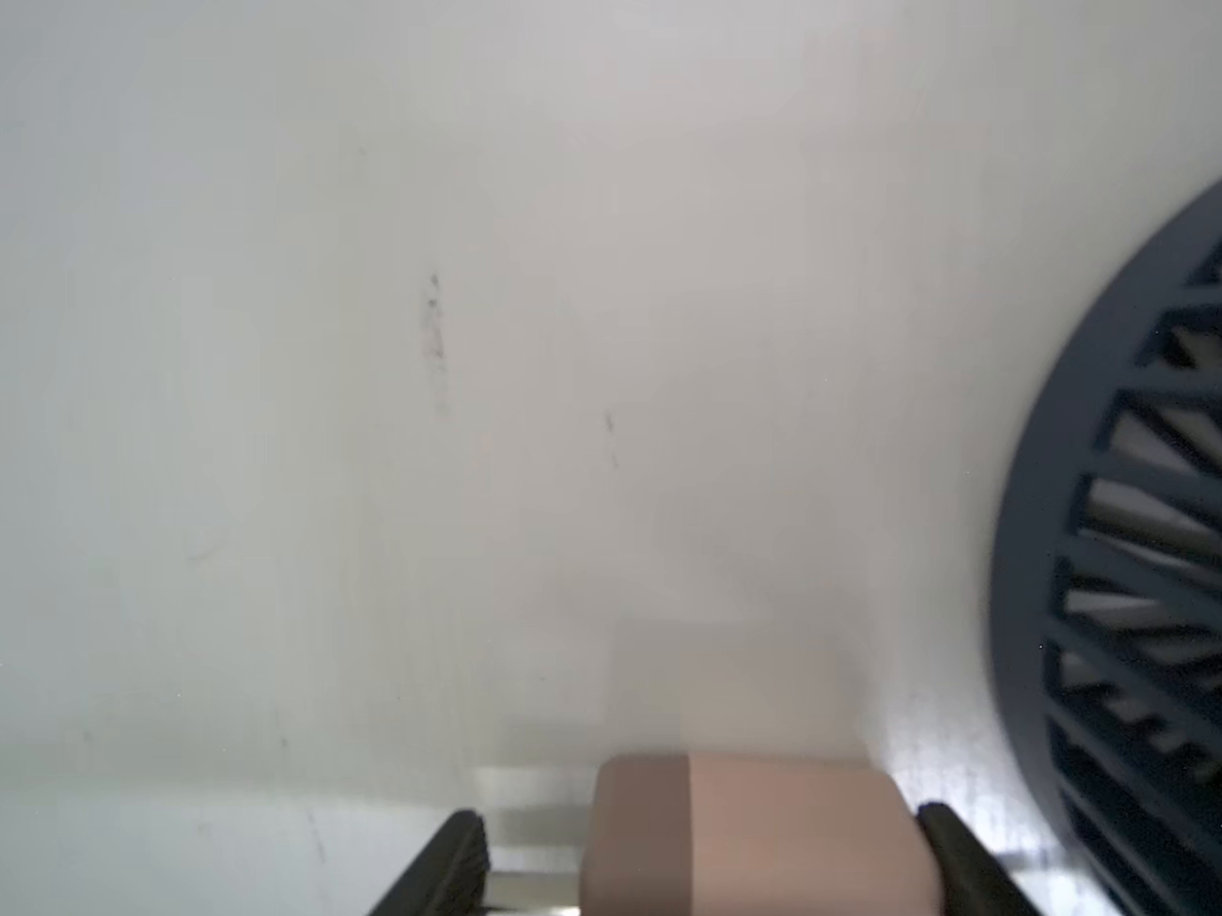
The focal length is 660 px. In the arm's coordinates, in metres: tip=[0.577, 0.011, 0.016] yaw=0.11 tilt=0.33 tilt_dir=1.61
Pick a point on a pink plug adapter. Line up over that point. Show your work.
Pink plug adapter: at (787, 912)
Spot straight below the gripper: (700, 843)
Gap right in the image: about 0.009 m
Gap up in the image: about 0.008 m, ignoring height (the point only appears below the landing spot because of the viewpoint)
Image right, in the arm's axes = (cos(yaw), sin(yaw)) = (cos(0.11), sin(0.11)) = (0.994, 0.110)
Image up, in the arm's axes = (-sin(yaw), cos(yaw)) = (-0.110, 0.994)
Move = gap right * image right + gap up * image up = 0.009 * (0.994, 0.110) + 0.008 * (-0.110, 0.994) = (0.008, 0.009) m
Target = tip + move = (0.577, 0.011) + (0.008, 0.009) = (0.585, 0.020) m
Distance to move = sqrt(0.008^2 + 0.009^2) = 0.012 m
Lined up before the move (within 0.02 m)? 0.012 < 0.02, so yes
